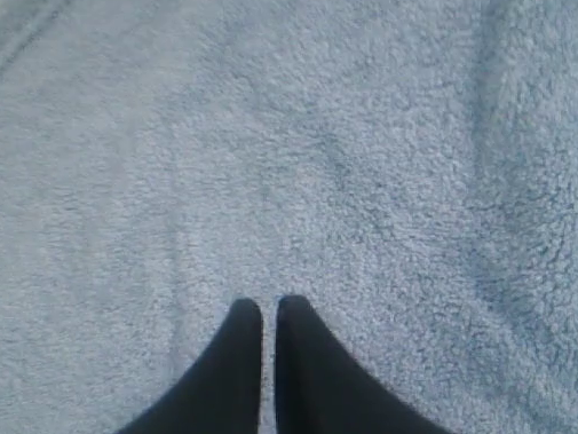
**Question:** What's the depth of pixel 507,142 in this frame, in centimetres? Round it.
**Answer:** Approximately 16 centimetres

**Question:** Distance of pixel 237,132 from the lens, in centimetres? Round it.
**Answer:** Approximately 18 centimetres

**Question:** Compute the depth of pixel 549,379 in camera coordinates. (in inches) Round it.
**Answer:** Approximately 6 inches

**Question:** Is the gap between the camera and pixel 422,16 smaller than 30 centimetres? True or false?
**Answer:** True

